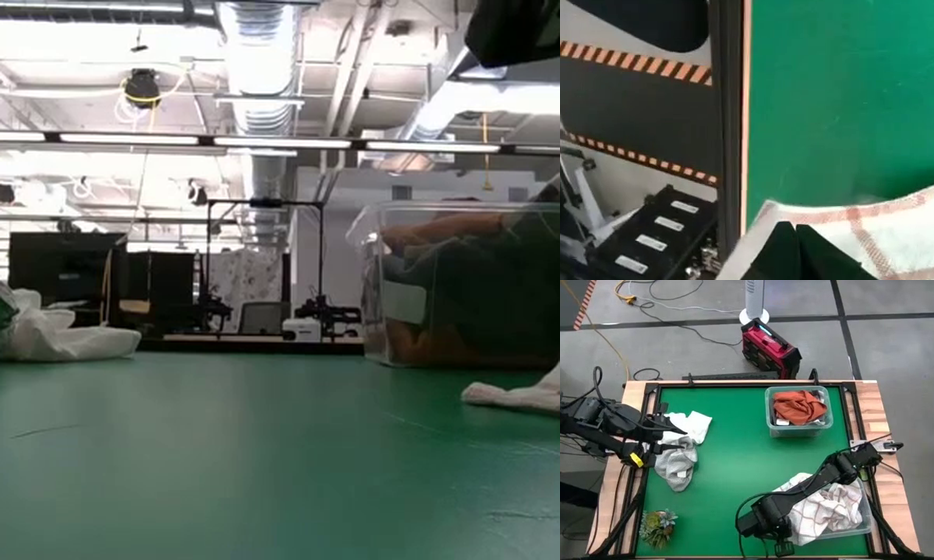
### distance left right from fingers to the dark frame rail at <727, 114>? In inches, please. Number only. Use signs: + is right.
-1.3

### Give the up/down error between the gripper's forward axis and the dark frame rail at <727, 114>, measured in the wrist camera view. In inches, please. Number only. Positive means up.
+0.6

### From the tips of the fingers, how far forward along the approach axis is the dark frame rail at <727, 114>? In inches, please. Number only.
5.3

